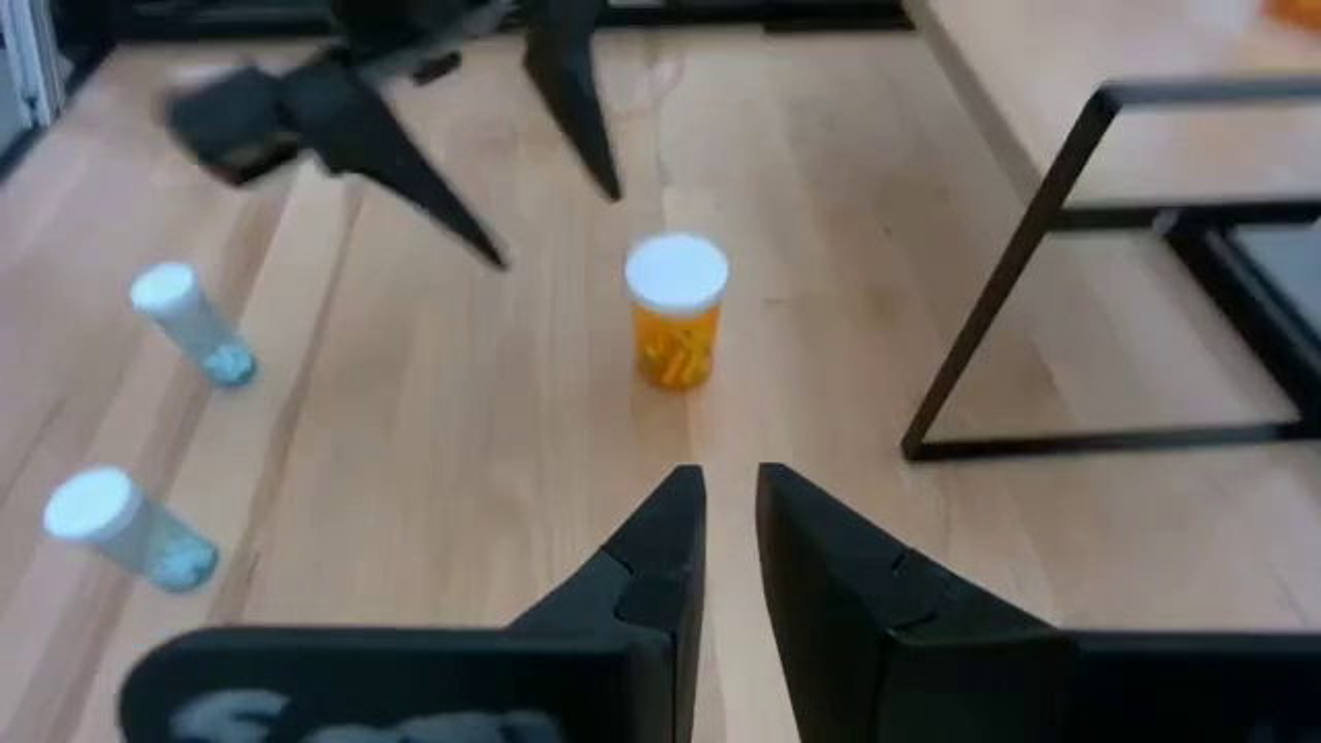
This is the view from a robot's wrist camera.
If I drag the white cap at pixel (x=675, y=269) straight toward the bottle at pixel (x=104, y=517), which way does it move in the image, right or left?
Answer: left
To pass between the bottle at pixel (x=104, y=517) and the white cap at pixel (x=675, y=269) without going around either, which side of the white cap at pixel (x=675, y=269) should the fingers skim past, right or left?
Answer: left
